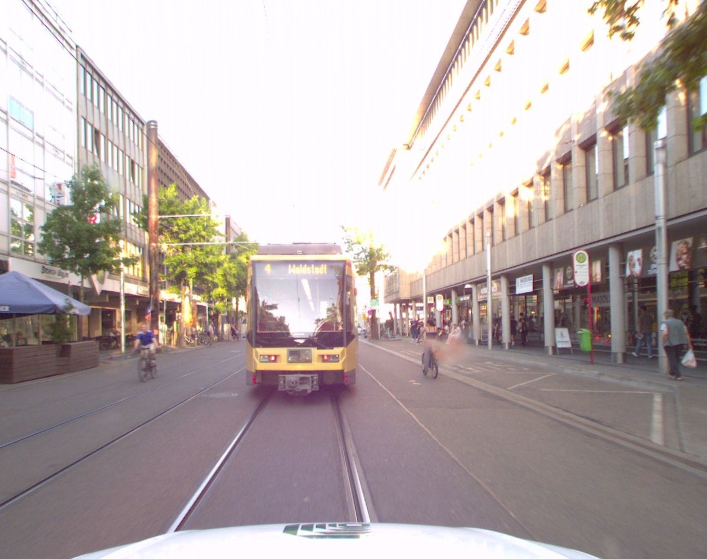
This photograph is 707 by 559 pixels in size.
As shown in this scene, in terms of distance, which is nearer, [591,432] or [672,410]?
[591,432]

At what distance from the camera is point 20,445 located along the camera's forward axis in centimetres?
681

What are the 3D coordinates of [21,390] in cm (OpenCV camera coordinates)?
(-849, 279, 1282)

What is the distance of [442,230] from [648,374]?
27042 millimetres

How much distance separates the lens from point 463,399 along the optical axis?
36.4ft

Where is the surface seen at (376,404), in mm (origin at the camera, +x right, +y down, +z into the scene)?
(410, 2402, 10152)

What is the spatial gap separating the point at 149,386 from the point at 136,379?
1.76 m

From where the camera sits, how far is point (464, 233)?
114ft

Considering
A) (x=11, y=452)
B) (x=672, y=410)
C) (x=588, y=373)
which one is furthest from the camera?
(x=588, y=373)

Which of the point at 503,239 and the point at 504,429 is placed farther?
the point at 503,239

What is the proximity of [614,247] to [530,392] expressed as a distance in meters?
7.85

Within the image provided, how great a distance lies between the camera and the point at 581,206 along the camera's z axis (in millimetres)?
19380

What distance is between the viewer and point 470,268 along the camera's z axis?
32.5 metres

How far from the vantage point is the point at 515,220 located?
26.4 meters

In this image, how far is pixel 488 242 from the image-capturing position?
97.2ft

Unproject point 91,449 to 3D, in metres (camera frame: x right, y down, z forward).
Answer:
(-3.40, 2.18, 6.53)

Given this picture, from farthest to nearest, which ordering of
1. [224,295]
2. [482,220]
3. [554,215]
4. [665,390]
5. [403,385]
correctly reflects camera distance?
[224,295] > [482,220] > [554,215] > [403,385] > [665,390]

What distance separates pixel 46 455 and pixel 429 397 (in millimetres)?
7425

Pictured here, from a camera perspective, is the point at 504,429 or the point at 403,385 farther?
the point at 403,385

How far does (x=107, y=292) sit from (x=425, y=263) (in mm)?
26668

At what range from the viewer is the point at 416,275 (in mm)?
51697

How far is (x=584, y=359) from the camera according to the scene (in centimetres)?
1939

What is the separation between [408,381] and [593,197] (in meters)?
10.1
